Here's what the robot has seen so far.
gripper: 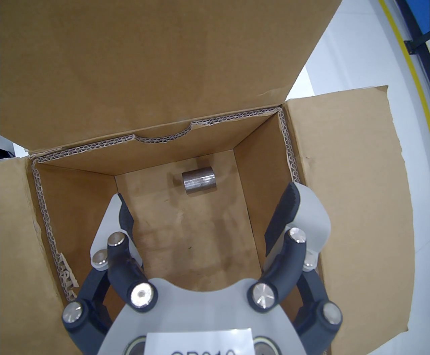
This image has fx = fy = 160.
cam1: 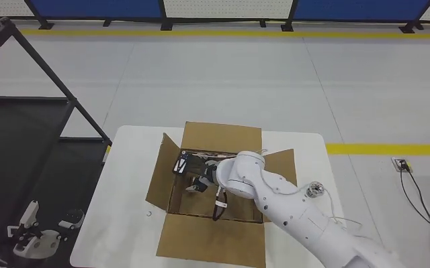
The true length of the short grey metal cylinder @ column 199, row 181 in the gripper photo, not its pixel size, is 2.0 inches.
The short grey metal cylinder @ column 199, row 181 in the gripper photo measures 1.5 inches across.
